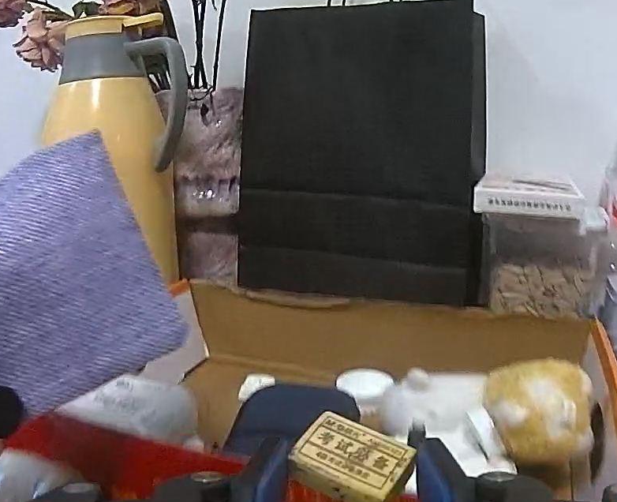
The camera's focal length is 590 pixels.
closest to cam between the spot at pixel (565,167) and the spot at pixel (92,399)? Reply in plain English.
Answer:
It looks like the spot at pixel (92,399) is nearer.
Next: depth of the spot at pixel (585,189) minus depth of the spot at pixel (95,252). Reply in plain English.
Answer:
It's 38.9 centimetres farther away.
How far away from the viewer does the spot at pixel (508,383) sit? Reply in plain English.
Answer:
28.4 centimetres or so.
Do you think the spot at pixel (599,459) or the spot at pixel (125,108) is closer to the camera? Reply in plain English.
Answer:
I'd say the spot at pixel (599,459).
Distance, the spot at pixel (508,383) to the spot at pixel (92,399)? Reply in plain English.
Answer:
Around 24.0 centimetres, point to point.
